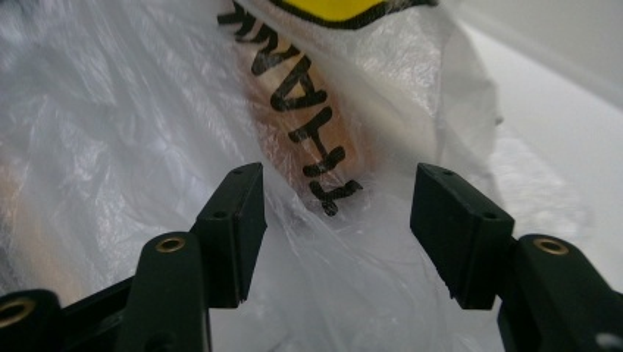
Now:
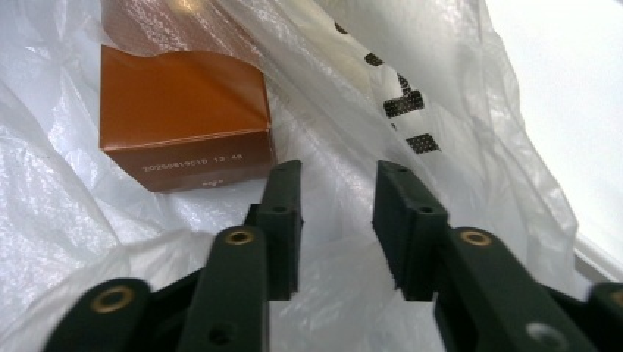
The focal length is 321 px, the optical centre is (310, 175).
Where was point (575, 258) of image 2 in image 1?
hidden
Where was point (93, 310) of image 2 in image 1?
on the gripper
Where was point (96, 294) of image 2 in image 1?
on the gripper
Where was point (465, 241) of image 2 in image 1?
on the gripper
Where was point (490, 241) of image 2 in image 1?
on the gripper
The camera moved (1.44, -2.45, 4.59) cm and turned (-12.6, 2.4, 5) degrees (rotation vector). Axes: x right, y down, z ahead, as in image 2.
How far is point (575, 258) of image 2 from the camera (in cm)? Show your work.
Same point in image 1: hidden, so can't triangulate
Estimated depth ~ 13.9 cm
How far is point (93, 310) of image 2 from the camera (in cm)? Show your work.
Same point in image 1: it moves with the camera, so can't triangulate
Estimated depth ~ 5.2 cm
